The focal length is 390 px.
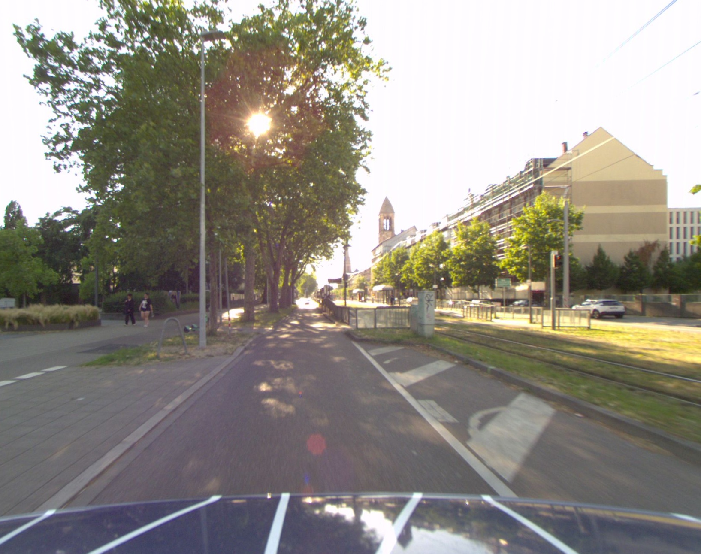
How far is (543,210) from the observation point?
42.7 m

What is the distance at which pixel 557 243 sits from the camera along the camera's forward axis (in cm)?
4012

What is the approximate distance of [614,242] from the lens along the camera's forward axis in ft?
169

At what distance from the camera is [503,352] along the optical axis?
1174cm

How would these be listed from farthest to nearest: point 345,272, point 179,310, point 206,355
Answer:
point 179,310 → point 345,272 → point 206,355

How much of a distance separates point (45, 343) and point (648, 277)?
55.5 m

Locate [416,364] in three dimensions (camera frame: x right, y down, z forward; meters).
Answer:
(1.37, 1.98, 9.08)

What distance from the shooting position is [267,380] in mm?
7296

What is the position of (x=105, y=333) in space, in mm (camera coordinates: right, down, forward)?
(-10182, 2298, 14532)

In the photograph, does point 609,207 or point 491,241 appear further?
point 491,241

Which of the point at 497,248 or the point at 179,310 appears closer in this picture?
the point at 179,310

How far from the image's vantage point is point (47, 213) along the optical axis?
3955 cm

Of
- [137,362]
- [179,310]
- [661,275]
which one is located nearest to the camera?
[137,362]

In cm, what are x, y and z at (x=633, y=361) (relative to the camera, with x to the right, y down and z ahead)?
(667, 211, 1069)

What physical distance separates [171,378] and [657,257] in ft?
193

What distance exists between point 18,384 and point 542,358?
38.5ft

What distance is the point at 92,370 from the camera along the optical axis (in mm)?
7311

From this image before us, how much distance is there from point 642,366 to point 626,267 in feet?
151

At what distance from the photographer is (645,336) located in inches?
683

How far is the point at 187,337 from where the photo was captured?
45.0 feet

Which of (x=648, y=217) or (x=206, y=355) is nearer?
(x=206, y=355)

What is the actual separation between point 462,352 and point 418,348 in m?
1.17

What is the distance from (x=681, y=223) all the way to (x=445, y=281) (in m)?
52.8
